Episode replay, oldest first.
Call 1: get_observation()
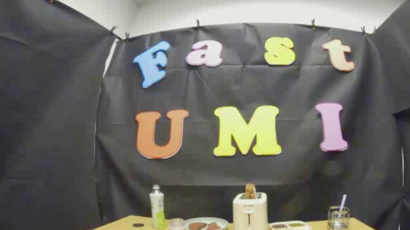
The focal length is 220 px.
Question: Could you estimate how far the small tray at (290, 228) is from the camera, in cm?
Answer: 68.3 cm

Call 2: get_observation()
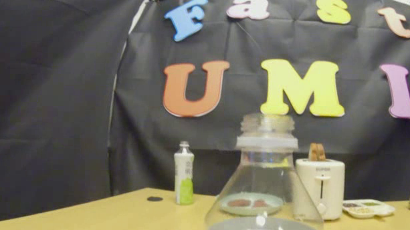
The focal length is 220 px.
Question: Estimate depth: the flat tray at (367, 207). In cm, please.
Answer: 42.5 cm

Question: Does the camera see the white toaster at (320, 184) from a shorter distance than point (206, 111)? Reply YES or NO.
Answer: YES

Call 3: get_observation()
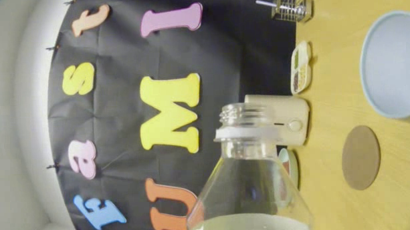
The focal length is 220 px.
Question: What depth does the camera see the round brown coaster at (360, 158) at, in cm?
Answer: 26.8 cm

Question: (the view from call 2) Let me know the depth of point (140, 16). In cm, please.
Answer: 121.5 cm

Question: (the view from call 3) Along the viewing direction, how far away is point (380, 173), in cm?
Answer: 21.4 cm

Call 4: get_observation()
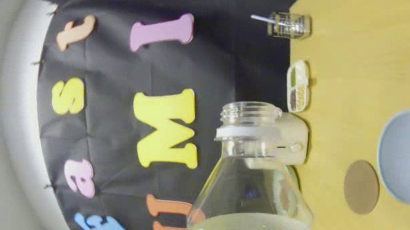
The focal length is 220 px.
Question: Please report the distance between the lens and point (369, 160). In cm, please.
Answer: 27.8 cm

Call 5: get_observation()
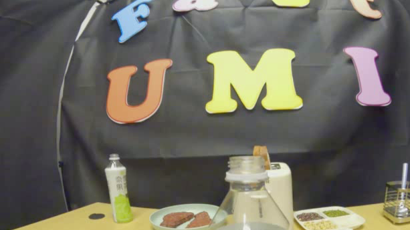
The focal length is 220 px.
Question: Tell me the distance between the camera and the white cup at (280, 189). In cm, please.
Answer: 36.6 cm

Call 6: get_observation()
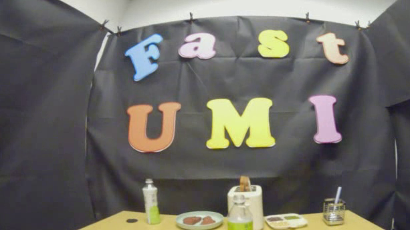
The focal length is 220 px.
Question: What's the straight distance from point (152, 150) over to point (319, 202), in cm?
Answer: 94.0 cm

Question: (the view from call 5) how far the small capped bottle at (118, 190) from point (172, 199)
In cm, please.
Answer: 24.7 cm

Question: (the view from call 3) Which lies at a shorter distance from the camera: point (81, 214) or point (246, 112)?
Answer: point (246, 112)

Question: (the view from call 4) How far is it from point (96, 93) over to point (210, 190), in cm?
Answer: 106.3 cm

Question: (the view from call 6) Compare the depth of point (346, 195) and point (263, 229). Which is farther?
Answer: point (346, 195)

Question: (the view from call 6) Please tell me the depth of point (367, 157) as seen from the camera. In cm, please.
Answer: 89.9 cm

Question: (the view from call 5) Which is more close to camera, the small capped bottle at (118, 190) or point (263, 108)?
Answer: the small capped bottle at (118, 190)

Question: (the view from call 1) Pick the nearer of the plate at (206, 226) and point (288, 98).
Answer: the plate at (206, 226)

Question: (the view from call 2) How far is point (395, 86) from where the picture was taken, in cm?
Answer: 67.8 cm

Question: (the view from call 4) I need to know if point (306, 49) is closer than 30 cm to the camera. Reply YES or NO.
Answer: NO

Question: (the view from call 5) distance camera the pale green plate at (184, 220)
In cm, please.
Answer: 50.8 cm

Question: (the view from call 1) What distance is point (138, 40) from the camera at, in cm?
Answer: 150.0 cm

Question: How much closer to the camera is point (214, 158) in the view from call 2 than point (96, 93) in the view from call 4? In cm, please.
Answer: 13.6 cm

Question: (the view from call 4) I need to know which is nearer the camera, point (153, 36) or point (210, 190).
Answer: point (210, 190)

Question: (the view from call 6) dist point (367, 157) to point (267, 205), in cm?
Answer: 63.6 cm

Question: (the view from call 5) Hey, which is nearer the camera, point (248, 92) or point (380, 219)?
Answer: point (380, 219)

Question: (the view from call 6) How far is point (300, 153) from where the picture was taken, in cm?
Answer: 98.8 cm

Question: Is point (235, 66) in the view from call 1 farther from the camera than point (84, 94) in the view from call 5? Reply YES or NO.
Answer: YES

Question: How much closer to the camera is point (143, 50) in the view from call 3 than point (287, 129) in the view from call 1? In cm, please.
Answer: 14.1 cm

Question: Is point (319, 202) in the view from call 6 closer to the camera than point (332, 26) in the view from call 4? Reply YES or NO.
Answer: NO

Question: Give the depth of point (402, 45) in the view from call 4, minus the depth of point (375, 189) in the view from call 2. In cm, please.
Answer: -39.5 cm

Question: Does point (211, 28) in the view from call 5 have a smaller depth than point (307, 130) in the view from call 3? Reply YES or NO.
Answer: NO

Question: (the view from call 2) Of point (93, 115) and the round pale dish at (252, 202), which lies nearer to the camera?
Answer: the round pale dish at (252, 202)

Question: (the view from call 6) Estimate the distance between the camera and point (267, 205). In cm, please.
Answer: 94.3 cm

